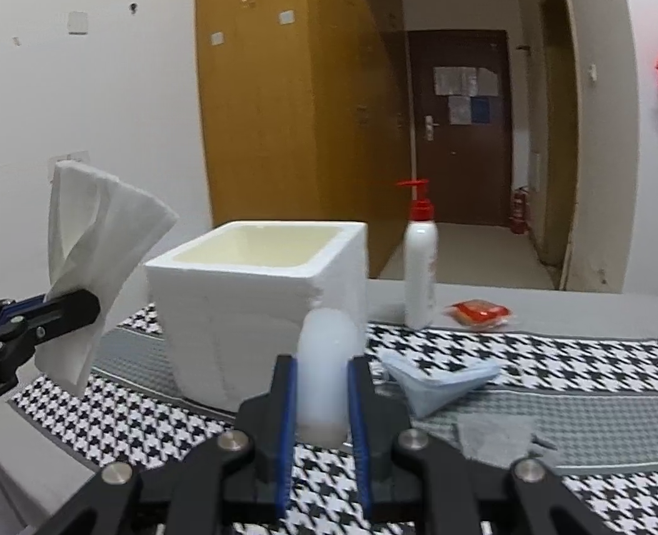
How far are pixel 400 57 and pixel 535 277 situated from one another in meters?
2.293

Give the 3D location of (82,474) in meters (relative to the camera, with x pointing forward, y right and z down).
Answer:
(0.272, -0.236, 0.199)

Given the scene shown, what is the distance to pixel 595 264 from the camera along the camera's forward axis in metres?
1.485

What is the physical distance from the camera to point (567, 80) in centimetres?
208.3

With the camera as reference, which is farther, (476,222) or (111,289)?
(476,222)

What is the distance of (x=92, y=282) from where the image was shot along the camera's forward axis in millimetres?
169

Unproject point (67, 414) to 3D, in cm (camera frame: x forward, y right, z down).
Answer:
(35.1, -30.9, 17.4)

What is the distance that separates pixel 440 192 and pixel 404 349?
3638 millimetres

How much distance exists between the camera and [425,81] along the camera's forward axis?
3.483 m

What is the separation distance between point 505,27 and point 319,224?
12.738 ft

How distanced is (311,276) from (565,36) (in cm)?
285.5

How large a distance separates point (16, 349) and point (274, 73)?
5.222ft

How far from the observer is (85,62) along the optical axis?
3.294 ft

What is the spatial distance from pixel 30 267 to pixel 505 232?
373.6cm

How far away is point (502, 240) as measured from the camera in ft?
10.822

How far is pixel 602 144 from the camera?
4.390ft

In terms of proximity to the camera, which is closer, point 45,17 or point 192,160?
point 45,17

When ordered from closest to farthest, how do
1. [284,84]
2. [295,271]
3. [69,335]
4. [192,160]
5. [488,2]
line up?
[69,335] → [295,271] → [284,84] → [192,160] → [488,2]

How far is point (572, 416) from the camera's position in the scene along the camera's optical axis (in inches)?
12.22

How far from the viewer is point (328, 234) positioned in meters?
0.435

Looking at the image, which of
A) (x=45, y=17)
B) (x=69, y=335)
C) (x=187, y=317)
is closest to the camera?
(x=69, y=335)

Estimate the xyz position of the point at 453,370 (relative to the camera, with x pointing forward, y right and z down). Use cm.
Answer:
(41.6, 14.4, 11.8)

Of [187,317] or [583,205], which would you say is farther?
[583,205]
